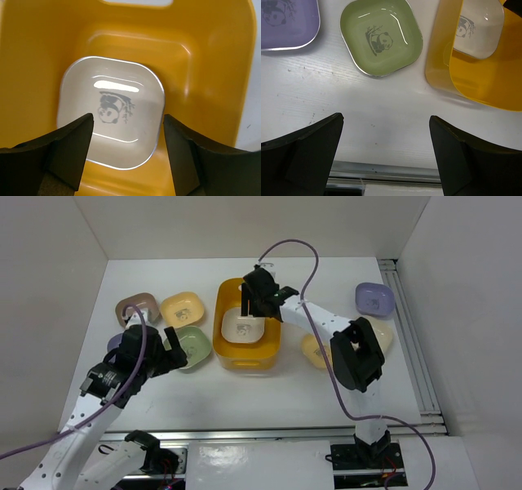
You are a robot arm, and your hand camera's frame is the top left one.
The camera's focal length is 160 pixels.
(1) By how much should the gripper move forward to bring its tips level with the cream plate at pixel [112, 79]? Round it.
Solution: 9 centimeters
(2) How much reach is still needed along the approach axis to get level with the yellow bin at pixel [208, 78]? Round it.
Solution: 5 centimeters
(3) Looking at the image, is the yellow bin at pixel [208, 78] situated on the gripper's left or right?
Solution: right
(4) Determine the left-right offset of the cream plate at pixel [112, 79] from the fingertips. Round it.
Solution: left 3 centimeters
